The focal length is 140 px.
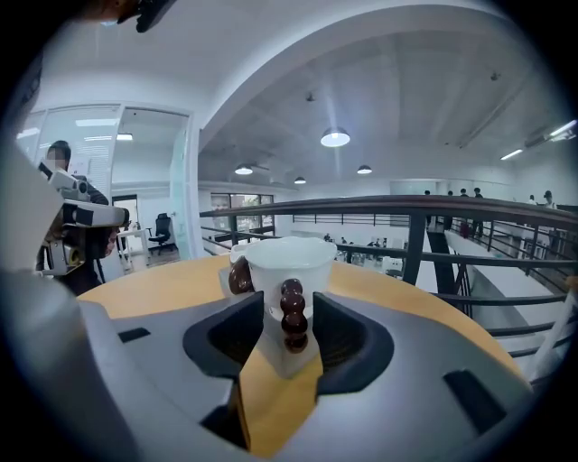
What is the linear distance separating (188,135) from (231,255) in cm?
201.2

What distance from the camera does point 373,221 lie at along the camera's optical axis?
16.587 feet

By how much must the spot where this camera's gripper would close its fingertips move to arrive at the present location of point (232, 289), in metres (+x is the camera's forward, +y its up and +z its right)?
(0.058, -0.027, -0.067)

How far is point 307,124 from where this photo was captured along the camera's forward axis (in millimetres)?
3215

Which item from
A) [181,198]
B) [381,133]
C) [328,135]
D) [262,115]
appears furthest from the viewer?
[381,133]

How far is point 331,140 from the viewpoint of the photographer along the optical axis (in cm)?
200.0

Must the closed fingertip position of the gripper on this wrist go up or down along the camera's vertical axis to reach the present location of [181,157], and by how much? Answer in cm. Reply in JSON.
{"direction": "up", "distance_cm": 95.0}

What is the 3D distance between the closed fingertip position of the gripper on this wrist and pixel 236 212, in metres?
1.15

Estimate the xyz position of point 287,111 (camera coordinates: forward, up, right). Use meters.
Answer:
(2.665, 2.789, -0.029)

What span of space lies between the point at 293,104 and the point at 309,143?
1.85m

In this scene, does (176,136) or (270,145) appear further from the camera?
(270,145)

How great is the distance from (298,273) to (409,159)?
226.09 inches

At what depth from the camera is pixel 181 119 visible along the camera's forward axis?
1.21 m

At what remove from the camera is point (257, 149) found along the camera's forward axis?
14.415 feet

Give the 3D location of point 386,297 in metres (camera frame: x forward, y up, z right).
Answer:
(0.248, -0.153, 0.216)

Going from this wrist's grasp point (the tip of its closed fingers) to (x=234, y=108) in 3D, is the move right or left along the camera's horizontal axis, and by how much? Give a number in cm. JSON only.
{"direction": "left", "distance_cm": 58.3}

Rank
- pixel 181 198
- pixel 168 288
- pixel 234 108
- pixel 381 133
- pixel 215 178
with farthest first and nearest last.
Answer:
pixel 215 178 → pixel 381 133 → pixel 181 198 → pixel 234 108 → pixel 168 288

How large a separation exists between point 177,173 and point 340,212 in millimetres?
1872

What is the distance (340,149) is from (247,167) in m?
3.40

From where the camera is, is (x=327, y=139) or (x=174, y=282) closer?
(x=174, y=282)

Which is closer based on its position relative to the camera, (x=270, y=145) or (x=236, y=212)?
(x=236, y=212)

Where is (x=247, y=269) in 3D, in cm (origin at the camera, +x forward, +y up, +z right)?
(17.5, -5.4, -5.5)

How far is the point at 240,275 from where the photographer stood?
167mm

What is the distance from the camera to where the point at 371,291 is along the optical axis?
0.913 feet

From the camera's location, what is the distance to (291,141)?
405.6cm

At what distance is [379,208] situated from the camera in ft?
1.58
